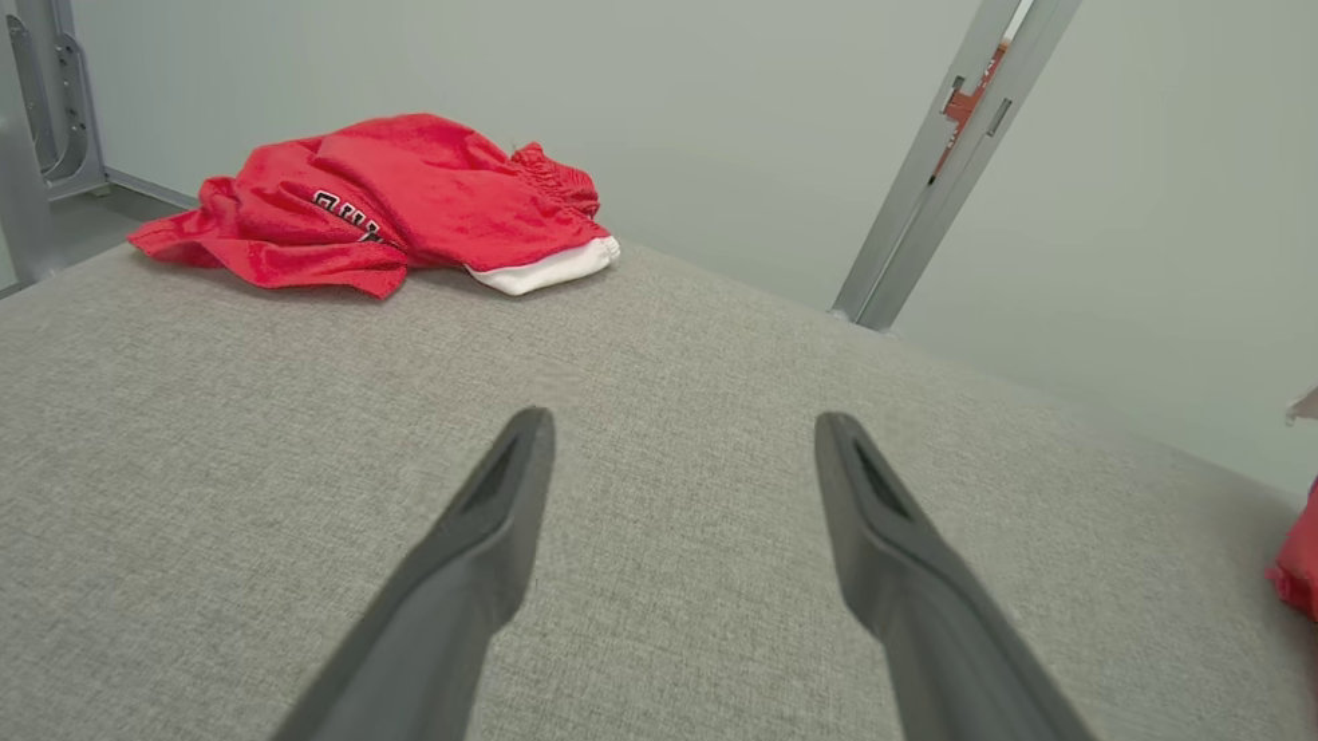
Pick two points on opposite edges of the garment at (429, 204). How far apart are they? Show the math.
Actual size ~ 23.4 cm
Edge pixels: (195, 209), (598, 201)
Size in pixels = sqrt((598 - 195)**2 + (209 - 201)**2) = 403 px
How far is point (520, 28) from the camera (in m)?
0.661
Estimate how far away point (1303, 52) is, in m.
0.534
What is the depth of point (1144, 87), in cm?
57.6
